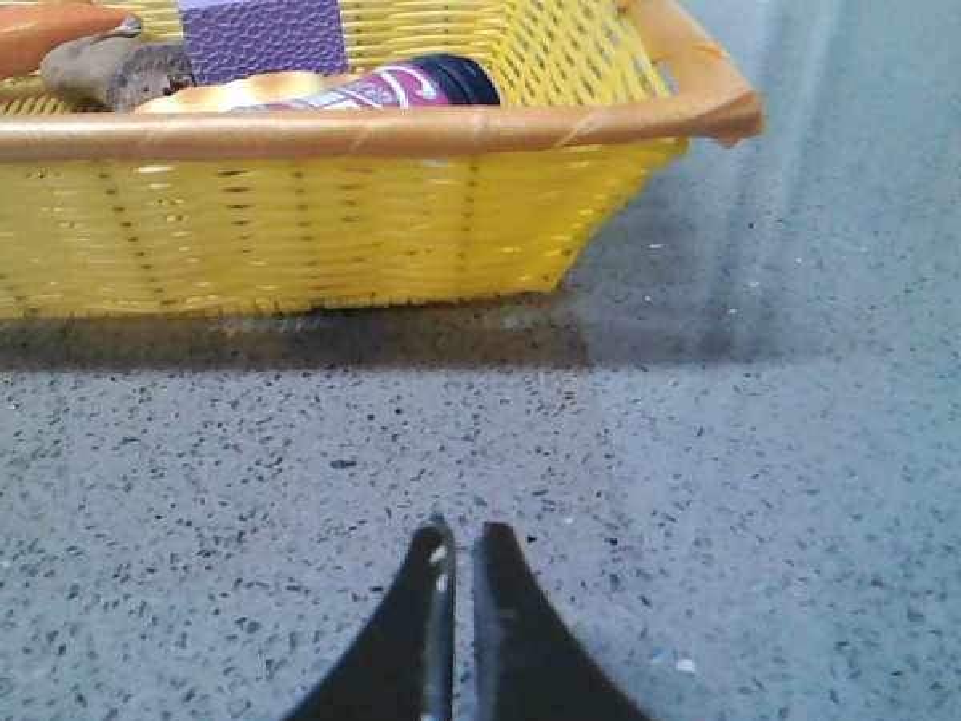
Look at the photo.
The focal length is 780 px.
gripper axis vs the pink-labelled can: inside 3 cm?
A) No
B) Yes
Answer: A) No
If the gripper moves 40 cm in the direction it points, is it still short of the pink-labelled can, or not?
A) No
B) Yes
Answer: A) No
